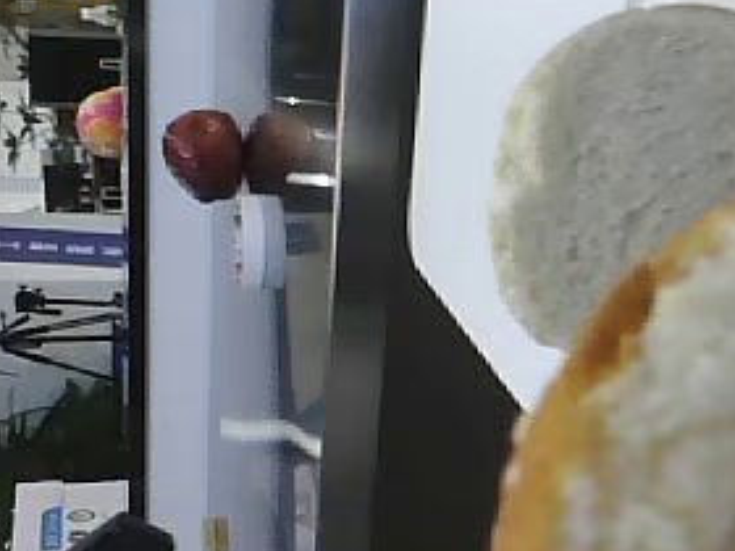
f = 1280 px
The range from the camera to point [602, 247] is 283 mm.
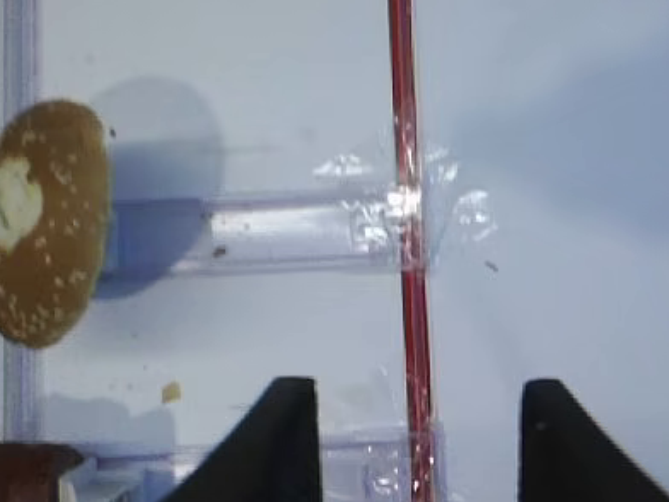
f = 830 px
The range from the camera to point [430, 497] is 351 mm.
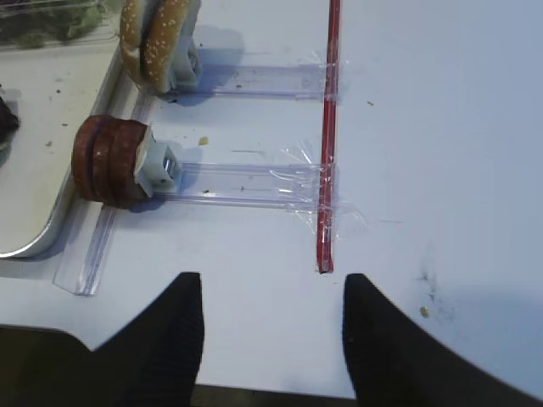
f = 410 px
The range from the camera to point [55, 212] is 302 mm.
